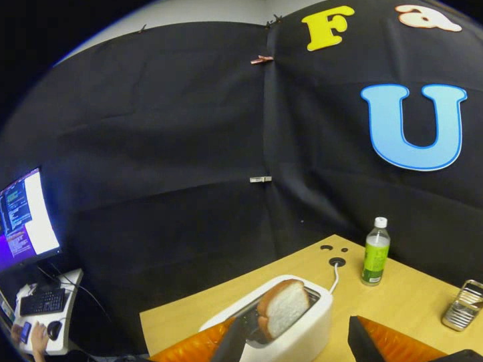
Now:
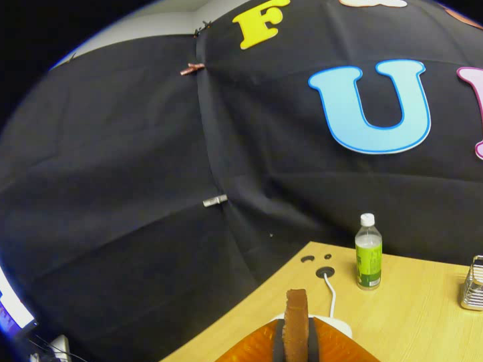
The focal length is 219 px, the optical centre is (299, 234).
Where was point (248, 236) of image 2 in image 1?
[282, 217]
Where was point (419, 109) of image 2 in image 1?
[453, 135]
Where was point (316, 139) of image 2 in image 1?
[358, 145]
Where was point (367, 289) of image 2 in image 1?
[366, 284]
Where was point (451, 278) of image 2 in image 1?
[444, 296]
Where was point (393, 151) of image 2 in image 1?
[422, 169]
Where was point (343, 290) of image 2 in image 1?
[345, 280]
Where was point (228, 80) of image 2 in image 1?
[292, 76]
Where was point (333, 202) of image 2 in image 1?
[360, 203]
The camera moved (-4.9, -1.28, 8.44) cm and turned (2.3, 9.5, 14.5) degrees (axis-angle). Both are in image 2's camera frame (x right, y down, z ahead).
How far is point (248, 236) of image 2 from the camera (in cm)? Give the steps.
Same point in image 1: (282, 217)
Lens distortion: small
With the camera's turn undone = (282, 217) rotated by (-2.3, -9.5, -14.5) degrees = (242, 235)
Parallax in x = 242 − 248 = -6 px, too small to triangulate
Depth by eye ≈ 93.4 cm
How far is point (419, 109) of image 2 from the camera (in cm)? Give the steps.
Same point in image 1: (453, 135)
Lens distortion: too large to triangulate
Depth by eye ≈ 38.4 cm
